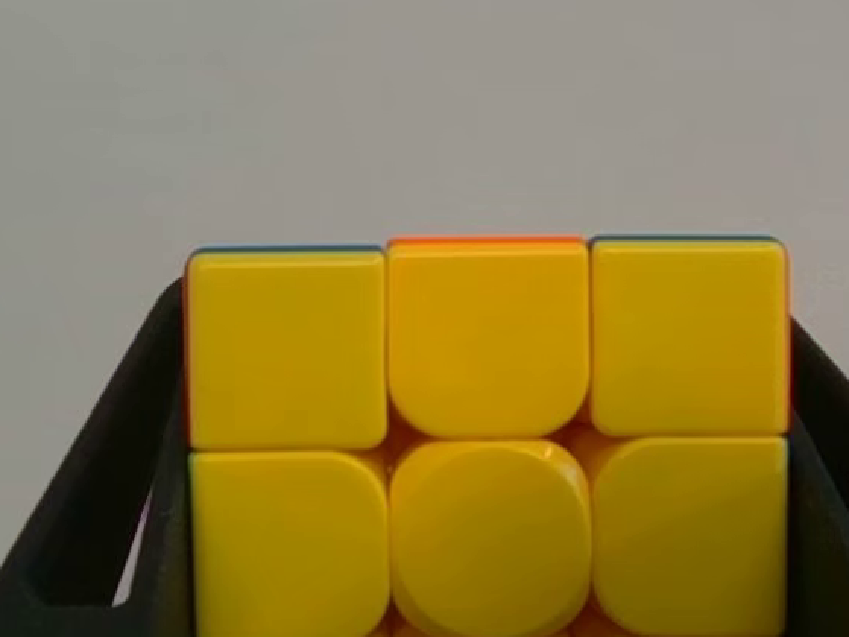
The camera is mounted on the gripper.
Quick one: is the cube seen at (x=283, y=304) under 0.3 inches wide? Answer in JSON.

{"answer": false}

